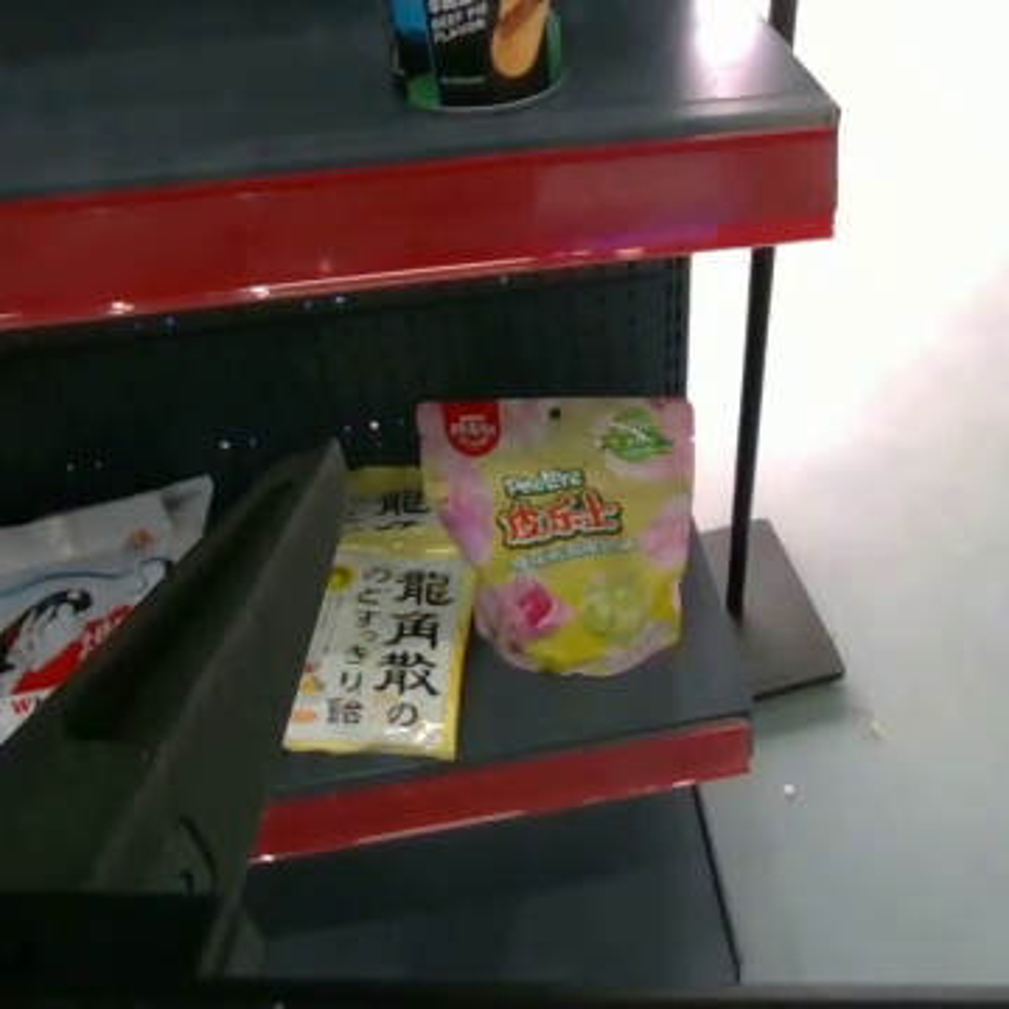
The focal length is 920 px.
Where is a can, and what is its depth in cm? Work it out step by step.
Pixel: (475, 46)
Endpoints: (393, 54), (561, 54)
Size in pixels = 561 - 393 = 168 px
Actual size ≈ 6.0 cm
Distance from the camera = focal length · actual size / size in pixels = 920 · 6.0 / 168 = 32.9 cm
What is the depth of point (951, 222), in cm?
210.3
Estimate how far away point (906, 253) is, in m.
2.017
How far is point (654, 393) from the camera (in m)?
0.795
